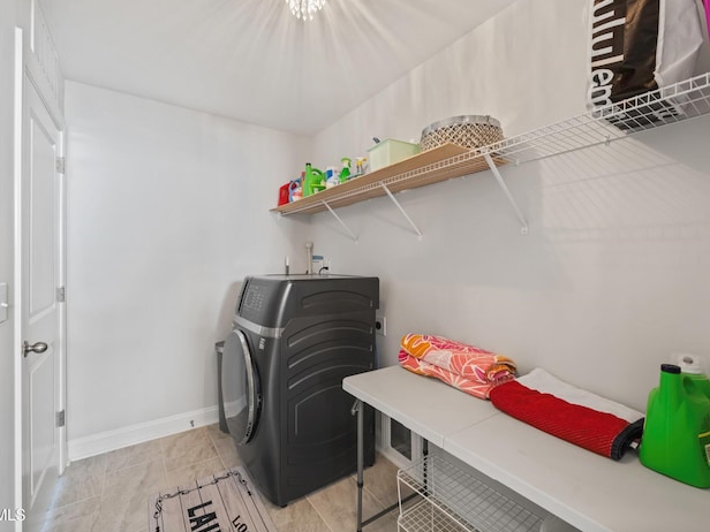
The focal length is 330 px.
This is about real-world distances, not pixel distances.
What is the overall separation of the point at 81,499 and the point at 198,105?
8.71 feet

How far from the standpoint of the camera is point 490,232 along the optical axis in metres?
1.60

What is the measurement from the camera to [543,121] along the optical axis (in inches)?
55.4

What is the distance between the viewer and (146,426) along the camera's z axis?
2433 mm

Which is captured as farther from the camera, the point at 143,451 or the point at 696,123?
the point at 143,451

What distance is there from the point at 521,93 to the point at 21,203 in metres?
2.09

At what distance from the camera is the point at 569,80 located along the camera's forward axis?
4.32 ft

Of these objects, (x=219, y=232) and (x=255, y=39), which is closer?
(x=255, y=39)

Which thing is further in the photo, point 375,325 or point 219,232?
point 219,232

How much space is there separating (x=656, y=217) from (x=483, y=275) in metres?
0.68

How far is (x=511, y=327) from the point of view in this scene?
1.52 metres

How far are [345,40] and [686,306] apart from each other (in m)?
1.89

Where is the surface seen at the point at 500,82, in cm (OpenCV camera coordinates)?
(69, -87, 156)

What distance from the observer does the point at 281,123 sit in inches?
113

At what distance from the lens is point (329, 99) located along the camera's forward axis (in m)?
2.43

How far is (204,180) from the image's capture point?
2.67 metres

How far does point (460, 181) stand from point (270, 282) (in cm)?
116

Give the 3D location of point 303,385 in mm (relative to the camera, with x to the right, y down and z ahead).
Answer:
(-277, 640, 1773)

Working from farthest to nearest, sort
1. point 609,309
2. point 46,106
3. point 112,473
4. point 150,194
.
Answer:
1. point 150,194
2. point 112,473
3. point 46,106
4. point 609,309

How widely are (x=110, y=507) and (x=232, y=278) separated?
63.1 inches

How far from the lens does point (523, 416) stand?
44.3 inches

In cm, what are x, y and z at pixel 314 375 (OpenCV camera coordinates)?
(-23, 60, 182)

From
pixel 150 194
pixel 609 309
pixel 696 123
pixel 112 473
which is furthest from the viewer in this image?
pixel 150 194
